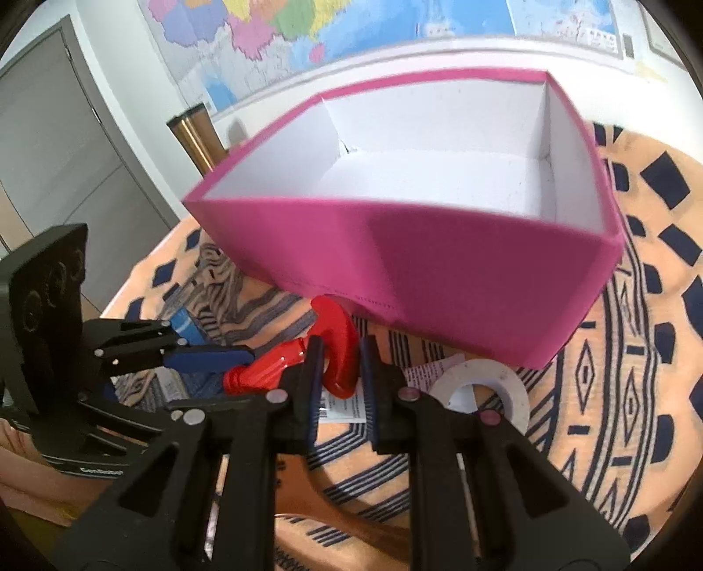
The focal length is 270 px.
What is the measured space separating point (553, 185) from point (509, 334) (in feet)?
0.609

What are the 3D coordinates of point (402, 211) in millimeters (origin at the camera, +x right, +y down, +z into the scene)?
(20, -21, 87)

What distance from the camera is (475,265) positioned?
3.42 inches

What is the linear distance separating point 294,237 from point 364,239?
0.048 m

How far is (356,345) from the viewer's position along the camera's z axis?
0.123 metres

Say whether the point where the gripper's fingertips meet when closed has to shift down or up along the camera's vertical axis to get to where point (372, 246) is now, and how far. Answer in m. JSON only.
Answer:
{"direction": "up", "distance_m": 0.049}

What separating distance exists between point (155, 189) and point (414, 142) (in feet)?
4.540

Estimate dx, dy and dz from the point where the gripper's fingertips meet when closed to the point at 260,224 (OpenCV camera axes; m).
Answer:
(-0.048, -0.067, 0.023)

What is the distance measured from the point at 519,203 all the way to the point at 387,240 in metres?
0.174

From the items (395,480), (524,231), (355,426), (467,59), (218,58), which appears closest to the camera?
(524,231)

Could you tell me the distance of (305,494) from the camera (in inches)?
4.29

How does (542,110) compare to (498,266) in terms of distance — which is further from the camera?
(542,110)

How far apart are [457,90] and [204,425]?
32.5cm

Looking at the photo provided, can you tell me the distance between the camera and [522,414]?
10.0 centimetres

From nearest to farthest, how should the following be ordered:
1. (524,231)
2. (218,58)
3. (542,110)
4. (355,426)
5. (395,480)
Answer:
1. (524,231)
2. (395,480)
3. (355,426)
4. (542,110)
5. (218,58)

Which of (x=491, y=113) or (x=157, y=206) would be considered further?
(x=157, y=206)

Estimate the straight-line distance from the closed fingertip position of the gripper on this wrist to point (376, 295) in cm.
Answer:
3.7

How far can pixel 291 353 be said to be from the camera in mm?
131

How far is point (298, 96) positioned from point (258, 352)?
0.407 meters

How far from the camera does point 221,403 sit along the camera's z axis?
113 mm

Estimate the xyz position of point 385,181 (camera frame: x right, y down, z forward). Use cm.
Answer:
(4.9, -10.5, 28.8)

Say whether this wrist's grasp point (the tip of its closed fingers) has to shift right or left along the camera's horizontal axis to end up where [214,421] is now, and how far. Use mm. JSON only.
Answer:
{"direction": "left", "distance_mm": 40}

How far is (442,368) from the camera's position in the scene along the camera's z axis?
137 mm

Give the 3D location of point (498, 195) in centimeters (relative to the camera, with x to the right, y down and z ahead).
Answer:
(14.4, -7.4, 21.1)

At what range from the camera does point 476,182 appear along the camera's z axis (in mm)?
234

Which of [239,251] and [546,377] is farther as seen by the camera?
[239,251]

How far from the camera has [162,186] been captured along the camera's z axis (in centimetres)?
114.9
